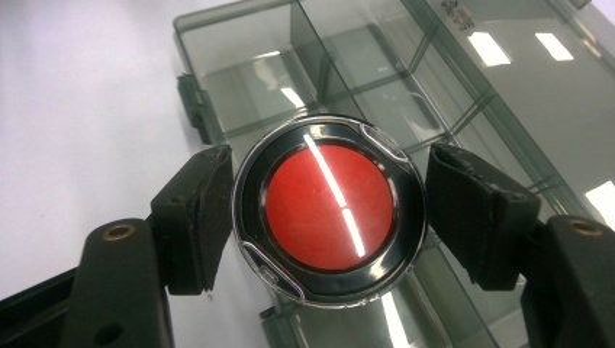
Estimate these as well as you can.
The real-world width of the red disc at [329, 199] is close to 3.7 centimetres.
